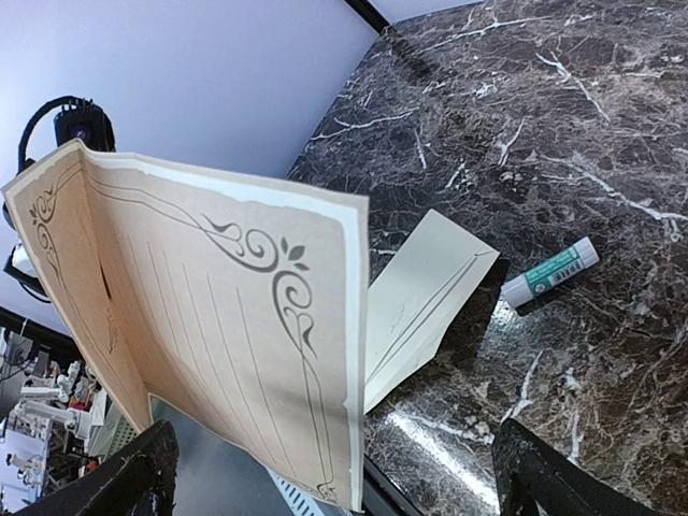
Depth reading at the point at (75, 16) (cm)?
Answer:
47.1 centimeters
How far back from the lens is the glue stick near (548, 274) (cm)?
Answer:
26.8 centimeters
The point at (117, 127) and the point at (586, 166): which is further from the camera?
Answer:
the point at (117, 127)
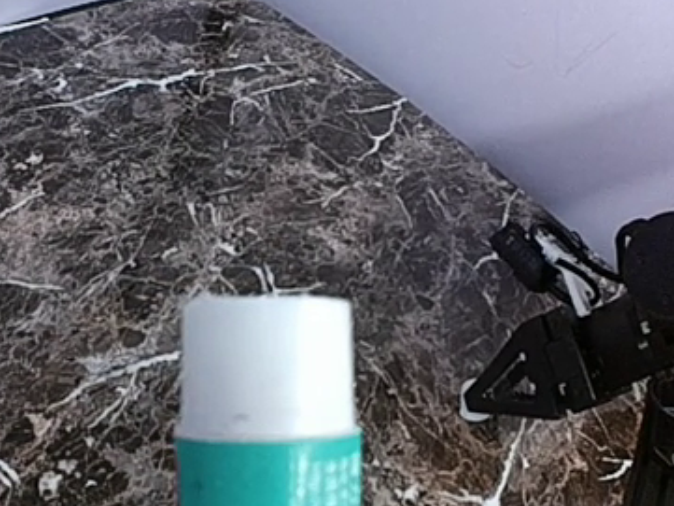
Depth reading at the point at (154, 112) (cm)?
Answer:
54.2 centimeters
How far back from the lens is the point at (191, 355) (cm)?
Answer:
7.5 centimeters
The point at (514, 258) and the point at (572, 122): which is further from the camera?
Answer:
the point at (572, 122)
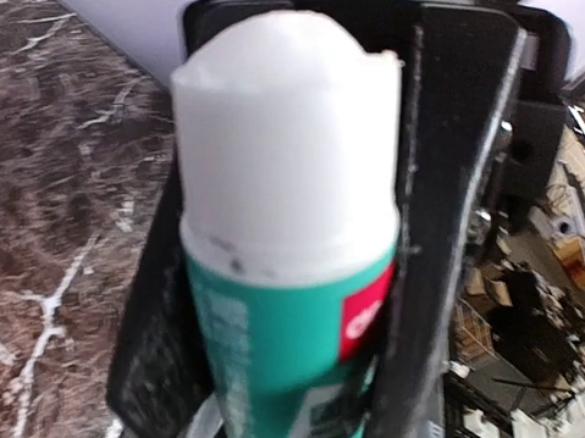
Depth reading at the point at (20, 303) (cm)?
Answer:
31.0 centimeters
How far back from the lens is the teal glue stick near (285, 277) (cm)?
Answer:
4.5 centimeters
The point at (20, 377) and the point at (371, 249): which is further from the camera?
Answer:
the point at (20, 377)
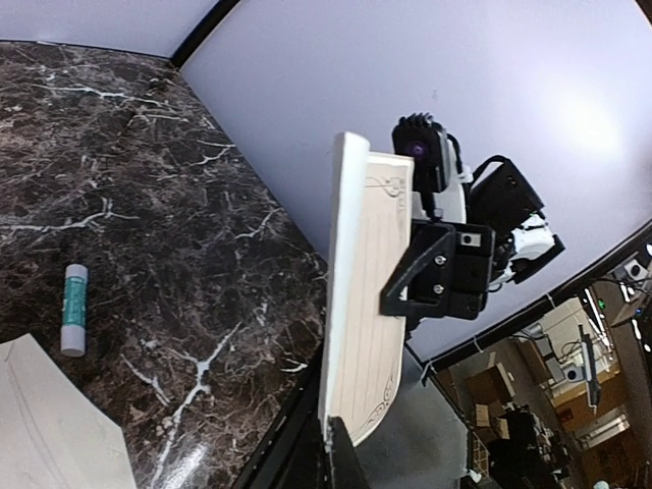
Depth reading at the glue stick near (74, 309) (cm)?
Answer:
26.5 centimeters
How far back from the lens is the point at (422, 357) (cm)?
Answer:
81.8 centimeters
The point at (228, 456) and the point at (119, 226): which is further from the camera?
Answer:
the point at (119, 226)
